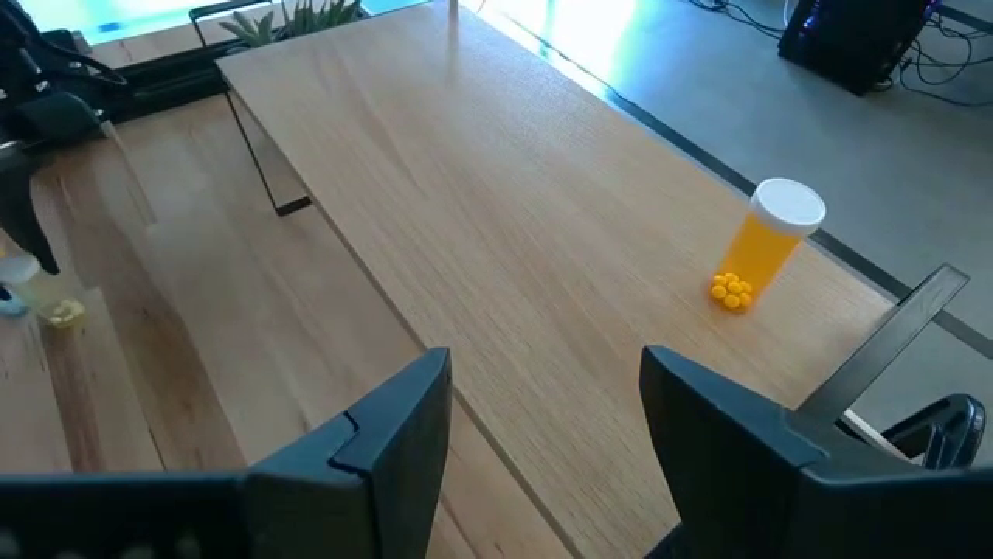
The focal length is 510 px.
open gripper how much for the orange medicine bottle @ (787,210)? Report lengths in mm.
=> 23
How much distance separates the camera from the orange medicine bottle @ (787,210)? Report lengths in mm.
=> 190
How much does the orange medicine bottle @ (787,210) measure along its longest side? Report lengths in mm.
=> 64
